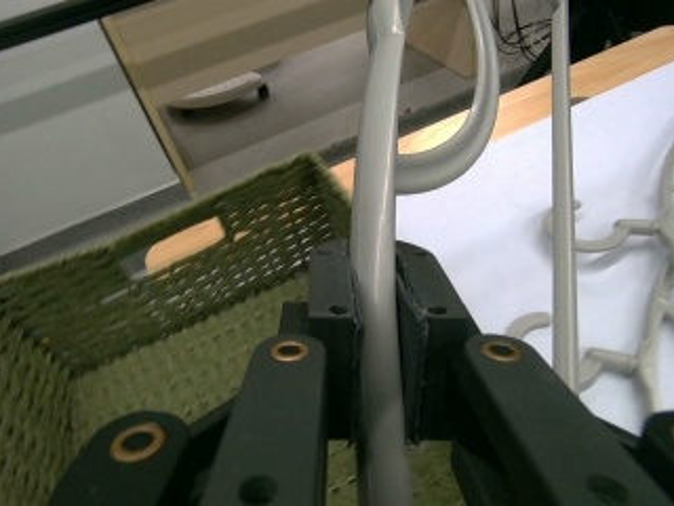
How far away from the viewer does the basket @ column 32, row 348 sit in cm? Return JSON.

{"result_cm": 33.1}

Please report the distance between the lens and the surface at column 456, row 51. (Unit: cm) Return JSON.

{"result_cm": 179.5}

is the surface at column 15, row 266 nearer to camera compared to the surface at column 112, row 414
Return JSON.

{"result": false}

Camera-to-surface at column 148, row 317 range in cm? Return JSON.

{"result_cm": 37.1}

